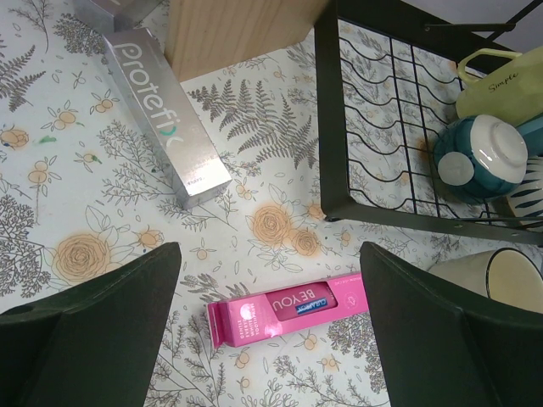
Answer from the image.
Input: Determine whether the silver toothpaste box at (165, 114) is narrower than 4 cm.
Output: no
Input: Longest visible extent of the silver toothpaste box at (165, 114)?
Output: 17.2 cm
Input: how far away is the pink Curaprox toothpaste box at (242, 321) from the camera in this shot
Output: 26.9 cm
